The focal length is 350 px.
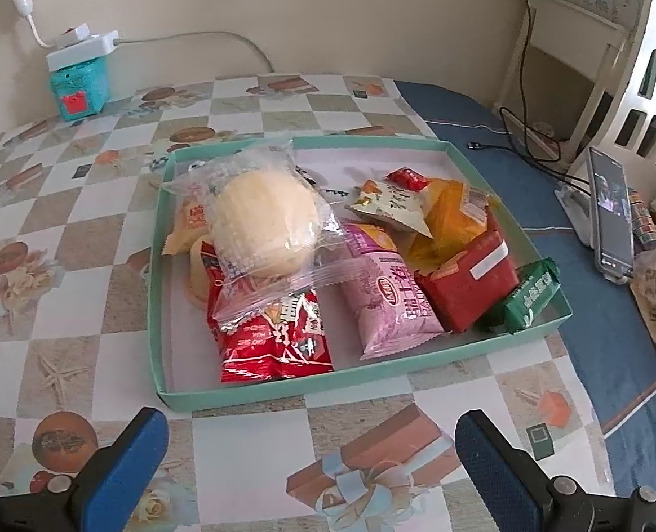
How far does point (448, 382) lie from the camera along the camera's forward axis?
0.208 meters

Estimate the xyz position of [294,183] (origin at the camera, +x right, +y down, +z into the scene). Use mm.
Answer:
(-17, -43, 177)

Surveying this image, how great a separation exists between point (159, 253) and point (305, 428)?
0.150 m

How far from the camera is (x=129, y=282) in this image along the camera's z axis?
0.225 meters

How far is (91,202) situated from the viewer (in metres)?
0.278

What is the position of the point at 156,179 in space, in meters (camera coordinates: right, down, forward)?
(-0.166, -0.089, 0.305)

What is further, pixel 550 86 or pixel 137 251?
pixel 550 86

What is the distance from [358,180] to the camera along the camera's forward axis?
32.9cm

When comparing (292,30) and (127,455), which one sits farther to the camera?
(292,30)

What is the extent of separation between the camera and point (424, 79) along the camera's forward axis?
1.891 ft

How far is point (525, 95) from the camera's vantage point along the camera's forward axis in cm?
58.5

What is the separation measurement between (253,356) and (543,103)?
80.4cm

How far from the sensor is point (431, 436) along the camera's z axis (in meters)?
0.182

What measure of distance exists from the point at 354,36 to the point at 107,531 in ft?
2.113

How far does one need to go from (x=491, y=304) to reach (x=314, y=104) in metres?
0.362

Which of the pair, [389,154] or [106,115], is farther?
[106,115]

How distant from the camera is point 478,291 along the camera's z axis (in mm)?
209

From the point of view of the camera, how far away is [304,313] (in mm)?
187

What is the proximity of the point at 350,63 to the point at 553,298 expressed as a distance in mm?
499

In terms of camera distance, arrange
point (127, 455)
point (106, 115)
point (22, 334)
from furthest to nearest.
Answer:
point (106, 115) → point (22, 334) → point (127, 455)

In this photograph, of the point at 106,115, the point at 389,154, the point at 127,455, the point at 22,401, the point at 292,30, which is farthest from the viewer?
the point at 292,30

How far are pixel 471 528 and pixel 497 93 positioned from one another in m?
0.748

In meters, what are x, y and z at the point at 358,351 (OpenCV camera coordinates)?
(0.019, 0.053, 0.212)
